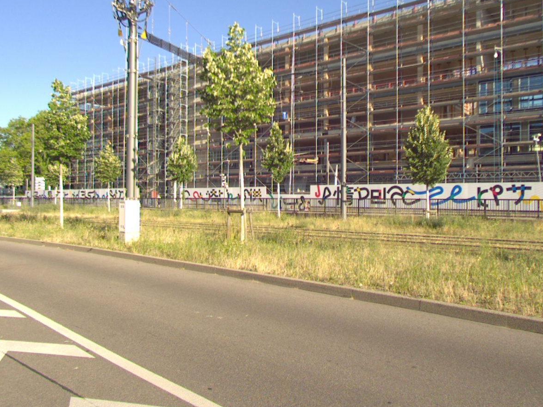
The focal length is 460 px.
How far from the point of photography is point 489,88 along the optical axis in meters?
41.5

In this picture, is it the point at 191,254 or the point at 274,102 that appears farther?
the point at 274,102

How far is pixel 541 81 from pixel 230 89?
36020 mm

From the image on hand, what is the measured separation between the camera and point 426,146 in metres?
24.0

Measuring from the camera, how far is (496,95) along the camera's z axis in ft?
133

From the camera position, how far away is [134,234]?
12.8 metres

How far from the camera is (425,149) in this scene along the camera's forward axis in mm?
23926

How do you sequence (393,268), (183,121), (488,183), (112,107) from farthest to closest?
1. (112,107)
2. (183,121)
3. (488,183)
4. (393,268)

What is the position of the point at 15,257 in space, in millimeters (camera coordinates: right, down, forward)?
(-6317, 1299, 11260)

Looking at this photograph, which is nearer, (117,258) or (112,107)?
(117,258)

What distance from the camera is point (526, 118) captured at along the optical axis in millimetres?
38419

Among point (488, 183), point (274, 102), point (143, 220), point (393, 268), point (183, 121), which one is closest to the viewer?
point (393, 268)

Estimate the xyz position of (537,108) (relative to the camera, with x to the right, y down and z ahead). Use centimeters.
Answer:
(2251, -781, 3948)

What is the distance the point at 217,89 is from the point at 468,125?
35.0 m

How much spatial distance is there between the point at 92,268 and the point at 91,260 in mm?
1316

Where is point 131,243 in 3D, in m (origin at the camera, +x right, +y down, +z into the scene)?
(-3.83, 1.07, 12.53)

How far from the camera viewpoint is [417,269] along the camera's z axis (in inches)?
334

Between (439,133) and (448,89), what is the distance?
22.8 meters

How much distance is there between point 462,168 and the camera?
43.1 m

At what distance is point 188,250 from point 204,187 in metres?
53.8

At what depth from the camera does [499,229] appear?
22.2m

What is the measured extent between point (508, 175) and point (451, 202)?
7841 mm

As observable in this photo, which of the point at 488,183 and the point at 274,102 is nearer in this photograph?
the point at 274,102
